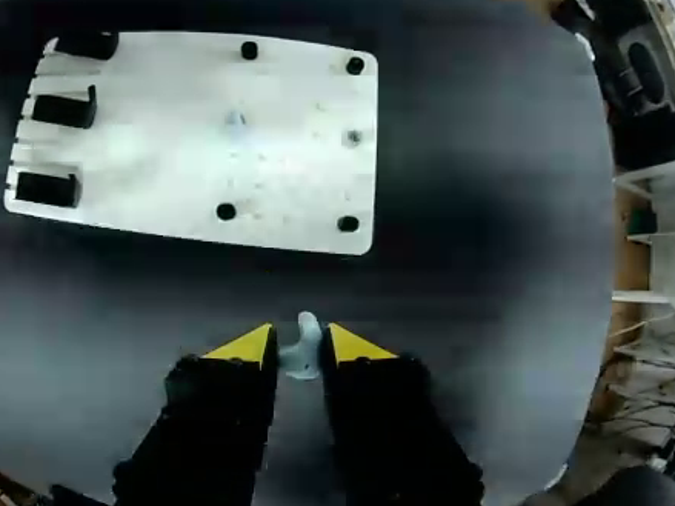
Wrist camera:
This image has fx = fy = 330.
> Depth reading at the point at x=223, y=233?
204 mm
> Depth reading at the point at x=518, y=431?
289 mm
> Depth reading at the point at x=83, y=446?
184 mm
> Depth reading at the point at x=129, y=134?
184 mm
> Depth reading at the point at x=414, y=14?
242 mm
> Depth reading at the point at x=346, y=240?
224 mm
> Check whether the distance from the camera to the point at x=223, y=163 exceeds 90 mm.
yes
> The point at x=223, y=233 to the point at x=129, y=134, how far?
100 mm
